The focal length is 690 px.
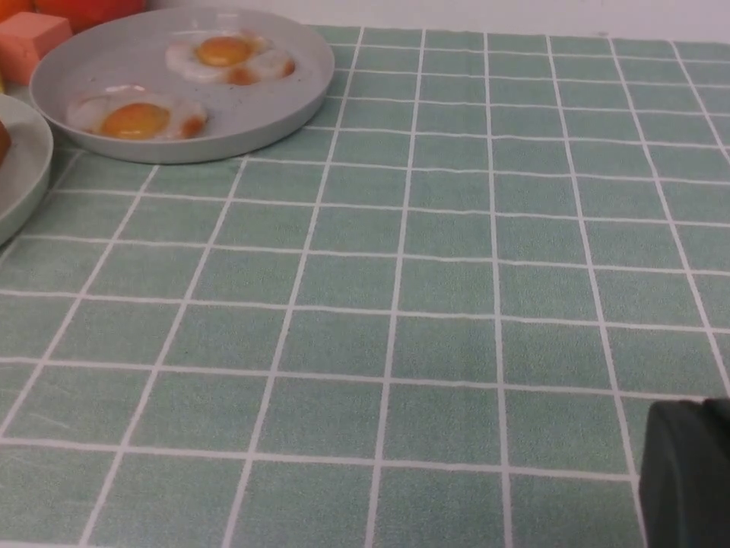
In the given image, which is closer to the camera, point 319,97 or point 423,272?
point 423,272

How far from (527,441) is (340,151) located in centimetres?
22.1

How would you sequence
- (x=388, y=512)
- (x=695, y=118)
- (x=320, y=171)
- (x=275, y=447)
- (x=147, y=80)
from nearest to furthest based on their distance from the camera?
(x=388, y=512)
(x=275, y=447)
(x=320, y=171)
(x=695, y=118)
(x=147, y=80)

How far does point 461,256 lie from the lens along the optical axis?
0.344m

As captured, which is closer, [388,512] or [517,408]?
[388,512]

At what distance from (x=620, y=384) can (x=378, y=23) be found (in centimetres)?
37.1

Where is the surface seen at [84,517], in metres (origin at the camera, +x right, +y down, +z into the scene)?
(-0.097, 0.085, 0.249)

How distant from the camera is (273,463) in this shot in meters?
0.261

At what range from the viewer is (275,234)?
36.1 centimetres

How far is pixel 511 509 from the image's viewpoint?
24.3 centimetres

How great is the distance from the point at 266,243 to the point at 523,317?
0.134 metres

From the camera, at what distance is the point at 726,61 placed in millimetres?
498

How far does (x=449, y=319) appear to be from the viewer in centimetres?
31.2

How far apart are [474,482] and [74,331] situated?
7.32 inches

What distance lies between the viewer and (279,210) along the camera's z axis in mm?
375

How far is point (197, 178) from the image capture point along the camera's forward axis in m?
0.399

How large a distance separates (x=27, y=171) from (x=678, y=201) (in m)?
0.357

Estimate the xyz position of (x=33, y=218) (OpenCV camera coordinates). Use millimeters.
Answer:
(-170, -28, 375)

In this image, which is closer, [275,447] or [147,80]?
[275,447]

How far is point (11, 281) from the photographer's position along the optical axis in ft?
1.114

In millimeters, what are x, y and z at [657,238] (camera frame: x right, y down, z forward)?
(152, -18, 348)

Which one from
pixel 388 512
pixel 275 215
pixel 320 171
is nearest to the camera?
pixel 388 512

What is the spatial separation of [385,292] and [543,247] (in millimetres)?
87
